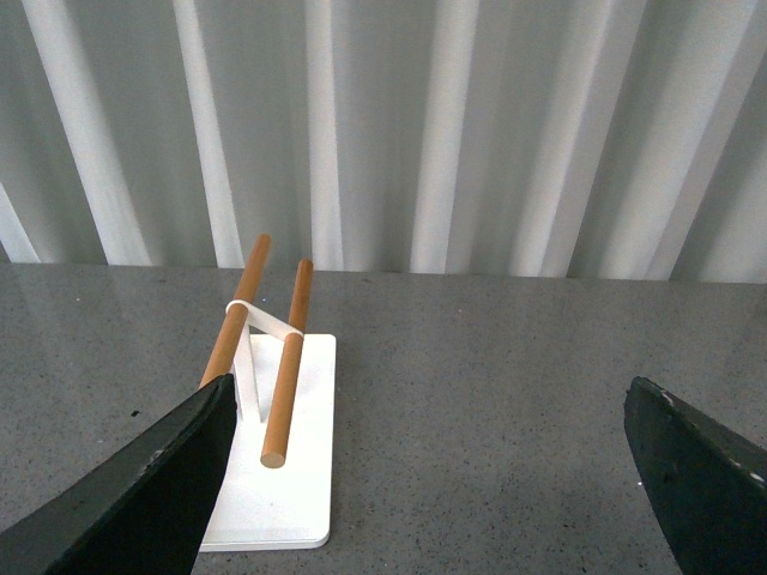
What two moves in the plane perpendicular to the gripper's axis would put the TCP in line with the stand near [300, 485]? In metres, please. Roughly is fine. left 0.08 metres, down 0.26 metres
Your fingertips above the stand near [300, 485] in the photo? yes
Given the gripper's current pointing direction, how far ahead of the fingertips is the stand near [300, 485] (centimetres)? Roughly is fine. around 18 centimetres
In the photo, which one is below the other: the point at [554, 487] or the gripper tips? the point at [554, 487]
